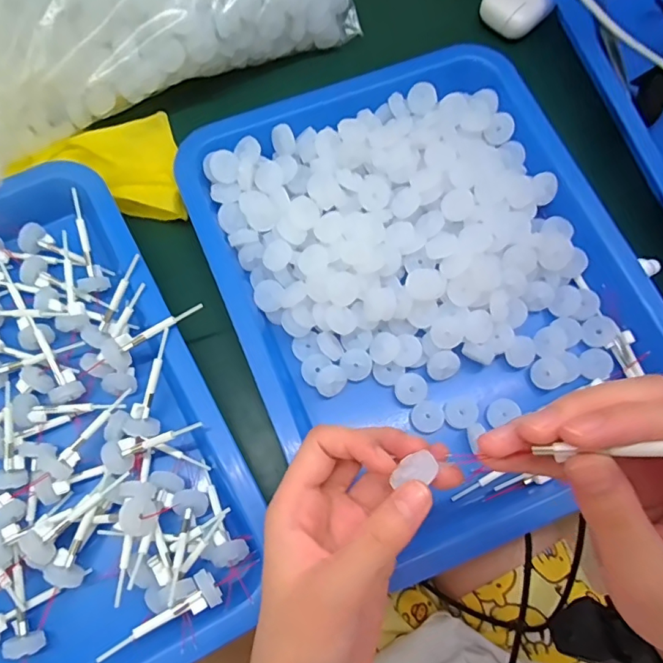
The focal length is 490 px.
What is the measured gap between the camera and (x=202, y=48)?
0.368 m

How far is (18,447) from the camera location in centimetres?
28.9

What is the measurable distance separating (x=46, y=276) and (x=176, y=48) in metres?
0.184

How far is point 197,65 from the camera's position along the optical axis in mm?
375

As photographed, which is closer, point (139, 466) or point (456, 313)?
point (139, 466)

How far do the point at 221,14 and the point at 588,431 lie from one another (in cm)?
35.9

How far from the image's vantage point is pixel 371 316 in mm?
322

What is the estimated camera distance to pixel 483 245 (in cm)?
32.8

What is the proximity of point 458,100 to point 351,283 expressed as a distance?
165 millimetres

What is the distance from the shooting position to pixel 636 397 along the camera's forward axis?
166mm

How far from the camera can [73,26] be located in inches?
15.13

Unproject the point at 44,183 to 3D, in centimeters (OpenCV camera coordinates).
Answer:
(-19.6, -9.8, 34.1)

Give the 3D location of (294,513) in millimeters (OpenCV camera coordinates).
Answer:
(-17, 82, 208)

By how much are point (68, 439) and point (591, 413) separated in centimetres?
29.6

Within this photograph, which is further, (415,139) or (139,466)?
(415,139)

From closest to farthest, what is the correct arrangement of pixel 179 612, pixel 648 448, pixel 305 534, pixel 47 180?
pixel 648 448, pixel 305 534, pixel 179 612, pixel 47 180

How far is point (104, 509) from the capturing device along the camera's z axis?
11.05 inches

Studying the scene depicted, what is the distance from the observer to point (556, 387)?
12.97 inches

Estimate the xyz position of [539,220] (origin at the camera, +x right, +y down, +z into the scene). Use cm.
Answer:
(14.9, -7.7, 37.0)

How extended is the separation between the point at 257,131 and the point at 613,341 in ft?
0.951

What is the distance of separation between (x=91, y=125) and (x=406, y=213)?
24.9cm

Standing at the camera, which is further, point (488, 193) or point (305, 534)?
point (488, 193)

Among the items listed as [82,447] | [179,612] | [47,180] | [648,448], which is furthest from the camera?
[47,180]
